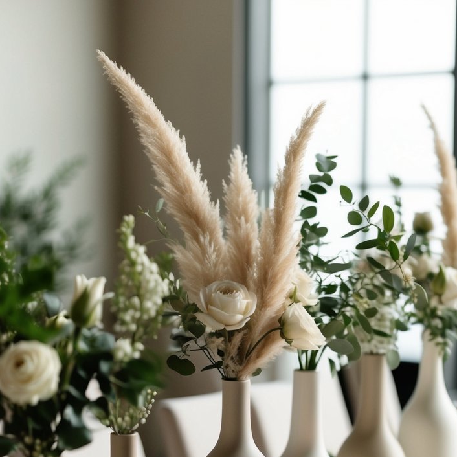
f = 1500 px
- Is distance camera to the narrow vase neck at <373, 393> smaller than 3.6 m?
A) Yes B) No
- A
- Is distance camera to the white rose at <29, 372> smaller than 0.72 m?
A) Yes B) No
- B
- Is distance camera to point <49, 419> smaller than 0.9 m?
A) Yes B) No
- B
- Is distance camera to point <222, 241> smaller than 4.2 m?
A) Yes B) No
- A
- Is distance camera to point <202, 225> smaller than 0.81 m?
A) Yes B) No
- B
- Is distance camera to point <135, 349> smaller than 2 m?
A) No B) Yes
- B
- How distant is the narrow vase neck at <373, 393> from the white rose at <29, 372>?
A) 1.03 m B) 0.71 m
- B
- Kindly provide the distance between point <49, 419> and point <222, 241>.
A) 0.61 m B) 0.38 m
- B
